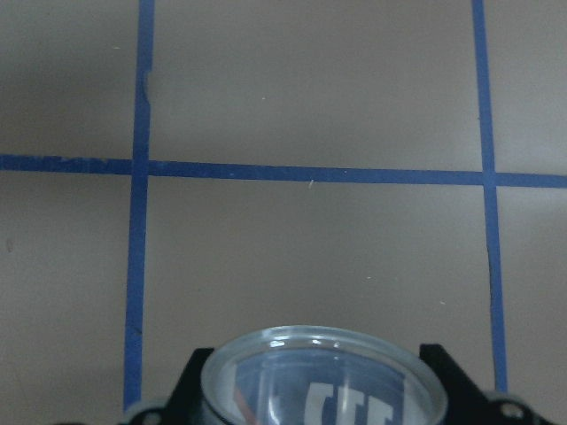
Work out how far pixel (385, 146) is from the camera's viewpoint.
about 11.1 inches
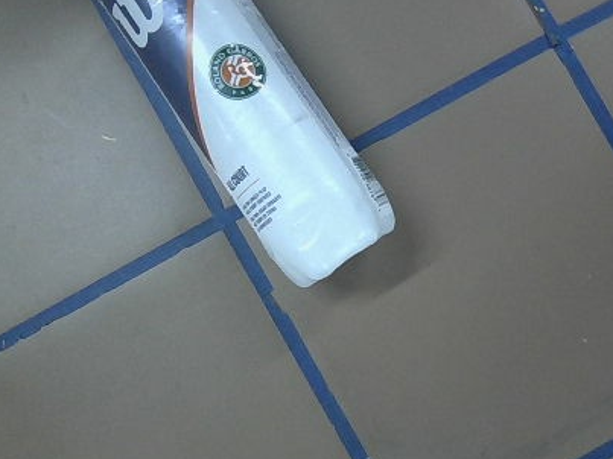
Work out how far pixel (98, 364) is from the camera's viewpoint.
about 17.4 inches
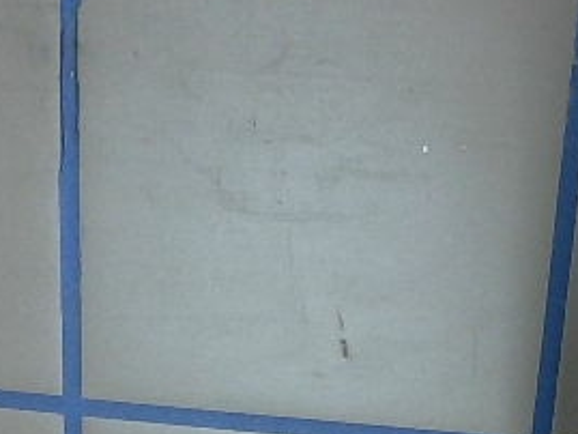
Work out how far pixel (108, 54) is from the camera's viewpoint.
about 19.2 inches
